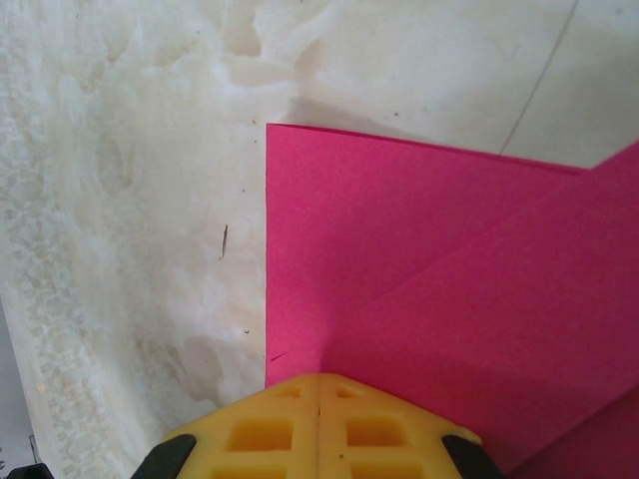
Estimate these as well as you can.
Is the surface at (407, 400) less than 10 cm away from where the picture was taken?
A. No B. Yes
B. Yes
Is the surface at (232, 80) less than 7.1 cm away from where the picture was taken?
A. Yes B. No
B. No
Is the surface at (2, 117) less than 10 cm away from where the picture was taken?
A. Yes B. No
B. No
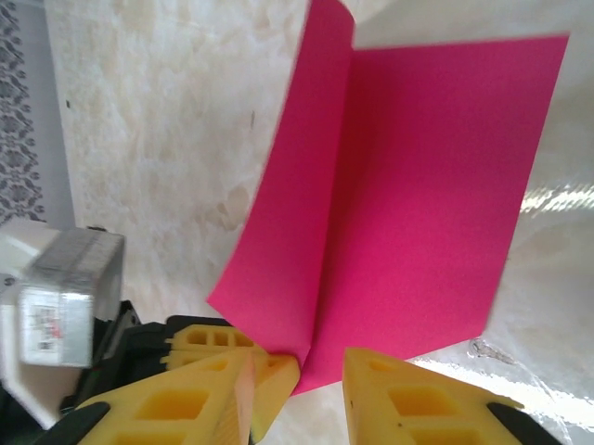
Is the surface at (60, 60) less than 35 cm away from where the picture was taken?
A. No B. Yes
A. No
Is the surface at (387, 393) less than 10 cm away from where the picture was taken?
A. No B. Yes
B. Yes
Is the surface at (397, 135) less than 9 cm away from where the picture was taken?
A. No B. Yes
A. No
